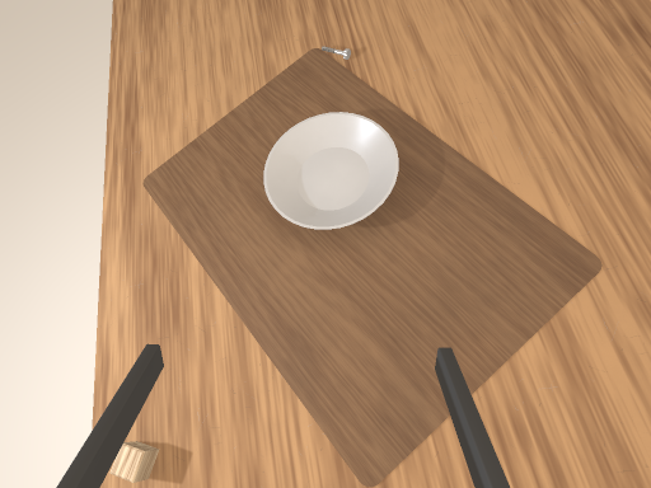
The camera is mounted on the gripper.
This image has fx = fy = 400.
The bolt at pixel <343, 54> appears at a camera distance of 19.3 inches.
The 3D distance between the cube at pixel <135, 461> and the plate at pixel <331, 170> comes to 12.8 inches.
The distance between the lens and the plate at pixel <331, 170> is 17.2 inches.
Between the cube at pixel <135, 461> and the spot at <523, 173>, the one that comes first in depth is the cube at pixel <135, 461>.
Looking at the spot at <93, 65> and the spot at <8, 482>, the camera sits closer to the spot at <8, 482>.
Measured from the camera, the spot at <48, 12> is 82.0 inches away.
